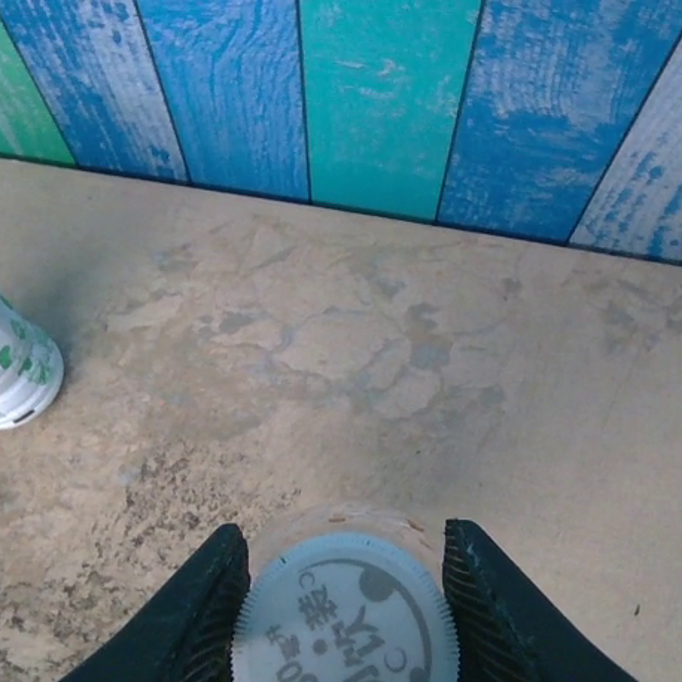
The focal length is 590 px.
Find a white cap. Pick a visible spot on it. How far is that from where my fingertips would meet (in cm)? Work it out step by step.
Where the fingertips would meet: at (347, 552), depth ≈ 9.6 cm
White cap: at (346, 624), depth ≈ 8.1 cm
Forward = object depth - fingertip depth = 8.1 - 9.6 = -1.5 cm
Right of the fingertips ≈ 0.0 cm
Down from the fingertips ≈ 0.5 cm
Straight-line distance = sqrt(forward^2 + right^2 + down^2) = sqrt((-1.5)^2 + 0.0^2 + 0.5^2) = 1.6 cm
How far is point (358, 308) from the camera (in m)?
0.385
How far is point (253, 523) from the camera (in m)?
0.330
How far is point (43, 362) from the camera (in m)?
0.339
